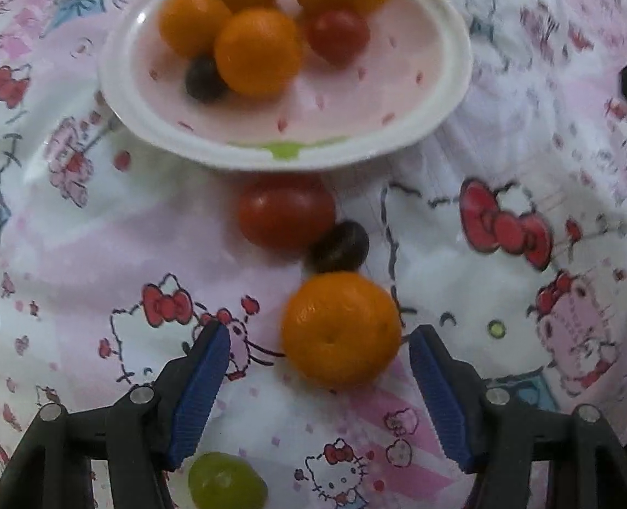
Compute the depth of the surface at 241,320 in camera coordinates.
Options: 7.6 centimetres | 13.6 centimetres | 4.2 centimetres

13.6 centimetres

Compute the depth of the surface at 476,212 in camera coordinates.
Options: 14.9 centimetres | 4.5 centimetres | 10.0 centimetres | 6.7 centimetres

14.9 centimetres

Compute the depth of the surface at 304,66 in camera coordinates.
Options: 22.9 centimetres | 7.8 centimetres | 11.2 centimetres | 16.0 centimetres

16.0 centimetres

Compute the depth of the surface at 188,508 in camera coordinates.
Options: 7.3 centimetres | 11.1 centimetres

11.1 centimetres

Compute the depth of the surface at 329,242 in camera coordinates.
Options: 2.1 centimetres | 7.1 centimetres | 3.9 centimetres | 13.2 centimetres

13.2 centimetres

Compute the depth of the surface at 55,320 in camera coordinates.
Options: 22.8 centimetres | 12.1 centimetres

12.1 centimetres

